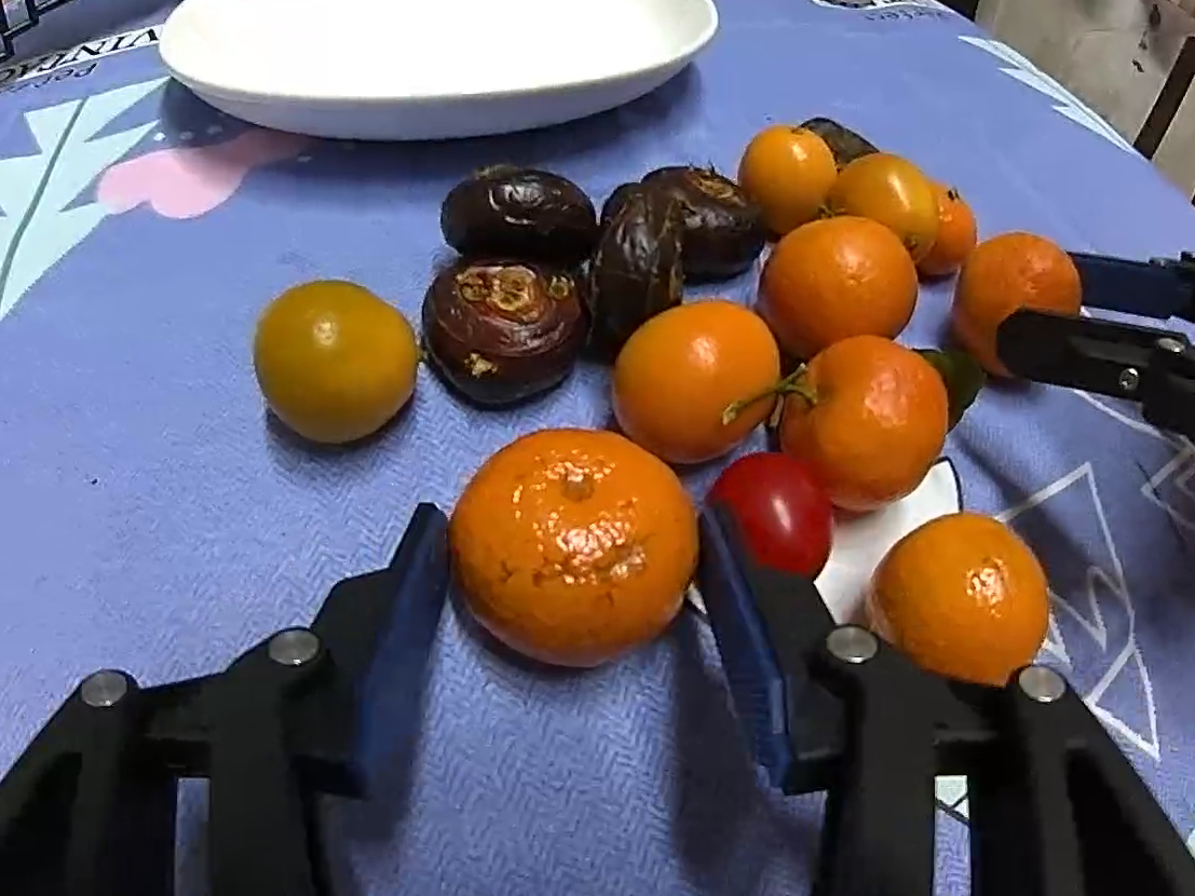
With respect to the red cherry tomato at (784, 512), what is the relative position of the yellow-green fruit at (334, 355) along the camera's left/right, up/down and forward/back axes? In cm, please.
Left: 9.0 centimeters; up: 3.0 centimeters; forward: 0.8 centimeters.
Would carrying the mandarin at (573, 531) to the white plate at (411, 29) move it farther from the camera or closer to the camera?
Farther.
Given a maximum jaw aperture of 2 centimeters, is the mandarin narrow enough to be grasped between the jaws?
No.
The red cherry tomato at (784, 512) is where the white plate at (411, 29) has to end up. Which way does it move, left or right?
Right.
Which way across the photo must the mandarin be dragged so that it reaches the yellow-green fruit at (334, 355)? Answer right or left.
Left.
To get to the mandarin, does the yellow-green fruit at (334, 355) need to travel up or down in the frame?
Down.
